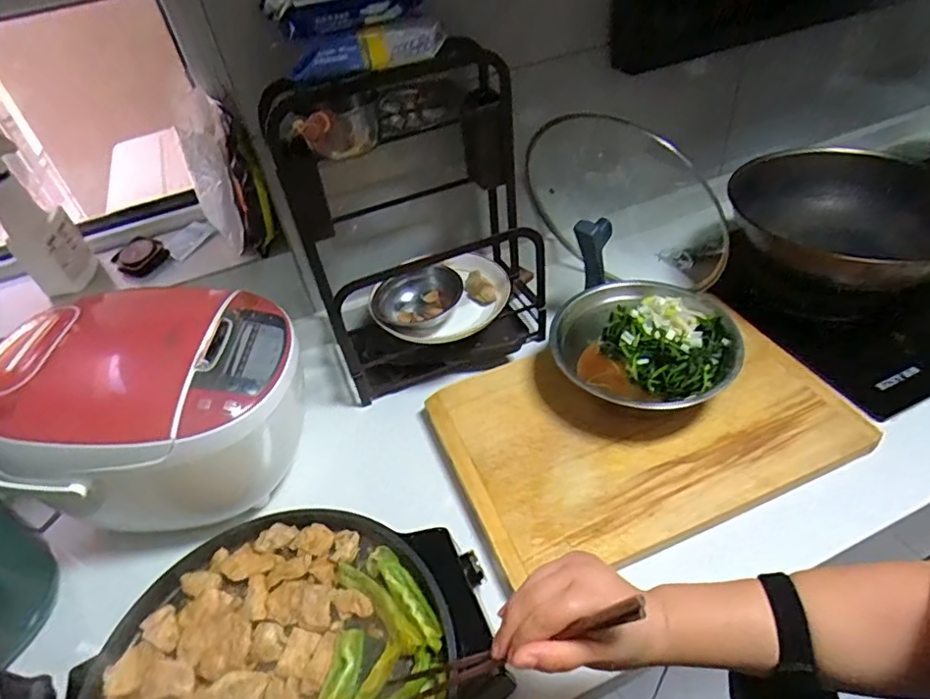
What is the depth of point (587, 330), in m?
0.706
